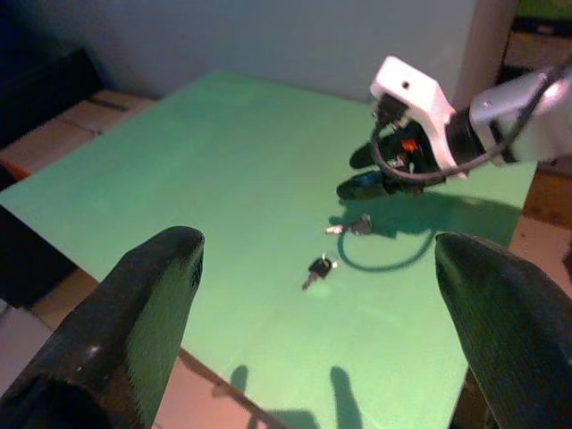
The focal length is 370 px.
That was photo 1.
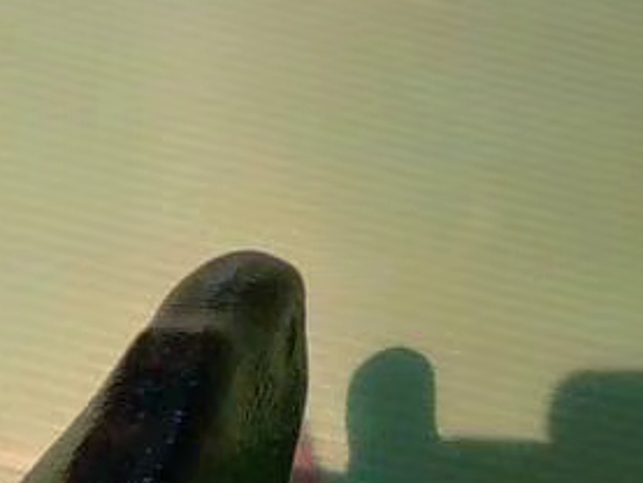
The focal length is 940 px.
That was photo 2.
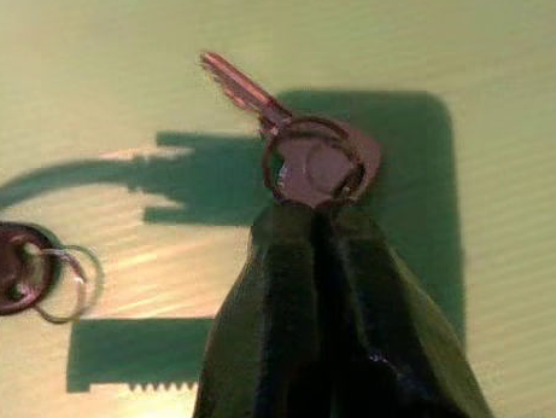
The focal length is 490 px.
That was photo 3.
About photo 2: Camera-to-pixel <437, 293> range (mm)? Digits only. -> 167
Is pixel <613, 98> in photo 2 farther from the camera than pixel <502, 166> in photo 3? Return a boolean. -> True
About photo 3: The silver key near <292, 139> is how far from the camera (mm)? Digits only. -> 116
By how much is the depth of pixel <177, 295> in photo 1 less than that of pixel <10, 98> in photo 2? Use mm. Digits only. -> 105
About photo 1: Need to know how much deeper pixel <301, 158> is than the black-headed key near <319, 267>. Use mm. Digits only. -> 131
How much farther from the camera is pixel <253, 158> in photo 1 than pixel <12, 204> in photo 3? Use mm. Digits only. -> 410
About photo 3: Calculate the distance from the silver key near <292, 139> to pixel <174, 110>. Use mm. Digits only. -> 30
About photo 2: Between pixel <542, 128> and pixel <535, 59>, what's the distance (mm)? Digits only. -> 17
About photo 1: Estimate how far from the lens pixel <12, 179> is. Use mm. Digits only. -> 831
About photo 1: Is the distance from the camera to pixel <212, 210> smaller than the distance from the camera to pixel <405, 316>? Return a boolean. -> False
